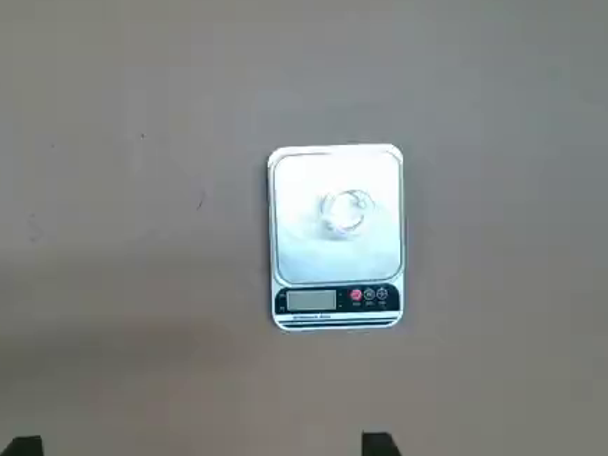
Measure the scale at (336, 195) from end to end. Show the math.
Real size: about 20.2 cm
Edge pixels: (334, 145), (338, 328)
Size in pixels = sqrt((338 - 334)^2 + (328 - 145)^2) = 183 px
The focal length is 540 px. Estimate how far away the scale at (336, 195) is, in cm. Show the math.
Depth = focal length * real size / size in pixels = 540 * 20.2 / 183 = 59.6 cm
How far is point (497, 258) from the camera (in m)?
0.613
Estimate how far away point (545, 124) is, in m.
0.595
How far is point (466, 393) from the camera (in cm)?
63.1
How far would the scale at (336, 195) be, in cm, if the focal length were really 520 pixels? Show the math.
Depth = focal length * real size / size in pixels = 520 * 20.2 / 183 = 57.4 cm
